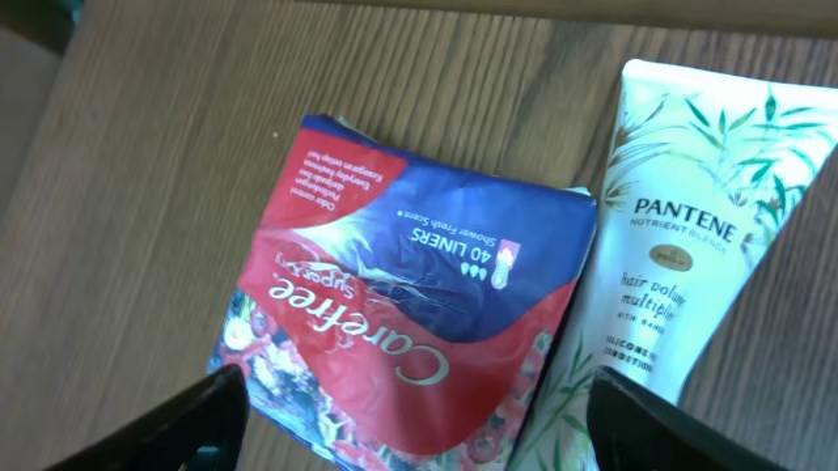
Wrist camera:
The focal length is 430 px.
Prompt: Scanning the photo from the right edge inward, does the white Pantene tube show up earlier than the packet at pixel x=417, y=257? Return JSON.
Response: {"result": "yes"}

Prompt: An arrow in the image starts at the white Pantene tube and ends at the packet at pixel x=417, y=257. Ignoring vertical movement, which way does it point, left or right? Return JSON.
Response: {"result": "left"}

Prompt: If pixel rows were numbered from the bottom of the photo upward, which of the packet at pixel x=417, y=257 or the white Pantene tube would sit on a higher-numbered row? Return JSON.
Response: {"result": "the white Pantene tube"}

